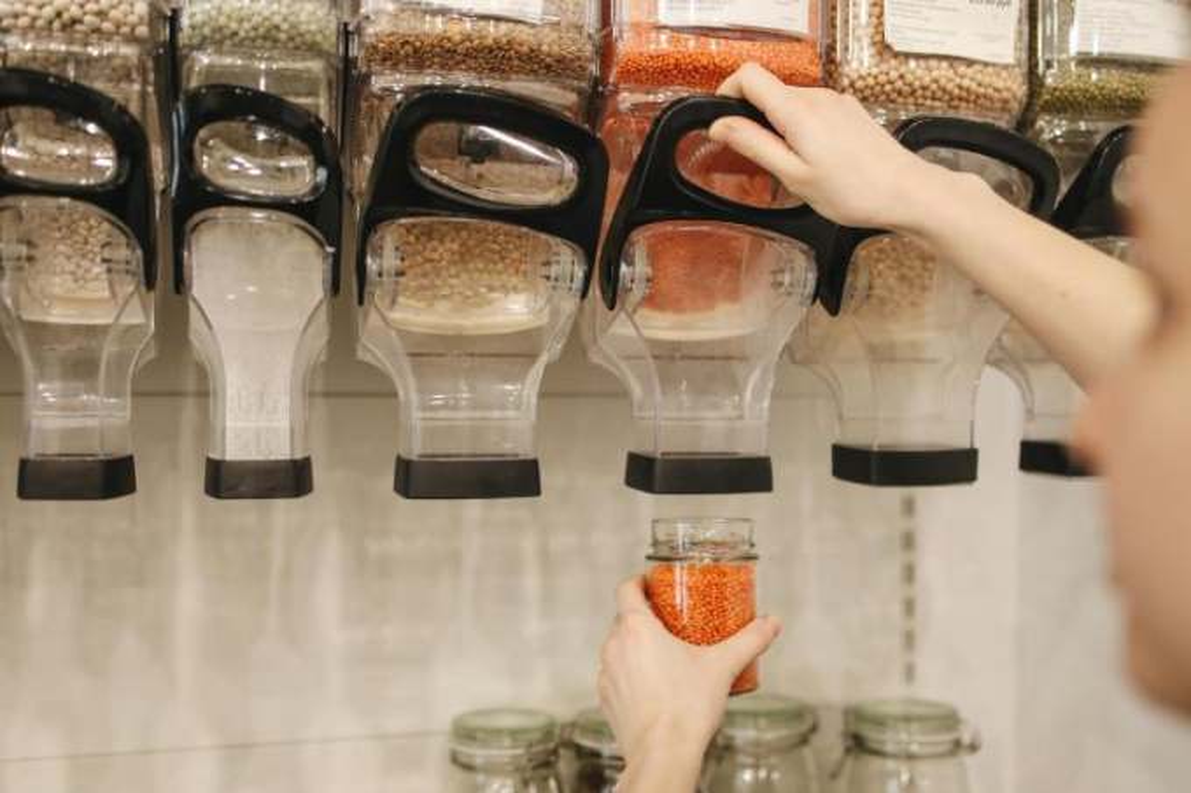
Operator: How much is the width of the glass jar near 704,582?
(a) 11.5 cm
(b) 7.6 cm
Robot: b
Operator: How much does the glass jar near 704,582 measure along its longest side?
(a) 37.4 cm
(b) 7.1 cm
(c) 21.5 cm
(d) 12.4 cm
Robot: d
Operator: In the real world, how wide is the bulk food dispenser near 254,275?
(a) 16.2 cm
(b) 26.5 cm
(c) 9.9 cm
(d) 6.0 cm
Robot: c
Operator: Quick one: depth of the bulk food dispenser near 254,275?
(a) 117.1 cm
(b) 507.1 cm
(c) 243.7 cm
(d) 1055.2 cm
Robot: a
